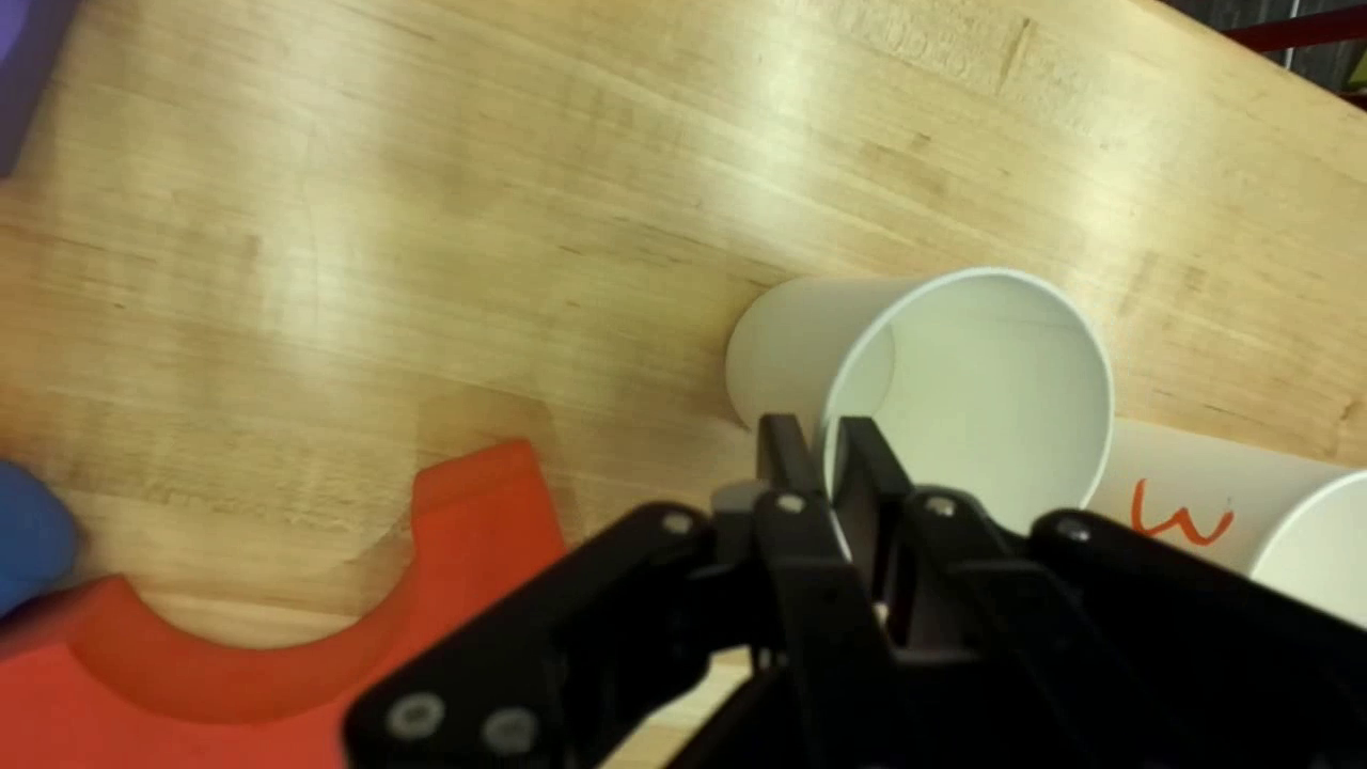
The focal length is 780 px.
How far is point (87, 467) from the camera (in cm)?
20.8
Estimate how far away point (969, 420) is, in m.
0.227
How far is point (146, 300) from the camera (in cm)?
20.1
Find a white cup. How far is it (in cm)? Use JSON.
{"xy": [961, 356], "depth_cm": 22.4}
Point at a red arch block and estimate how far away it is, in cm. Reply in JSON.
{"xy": [125, 695], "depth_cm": 19.0}
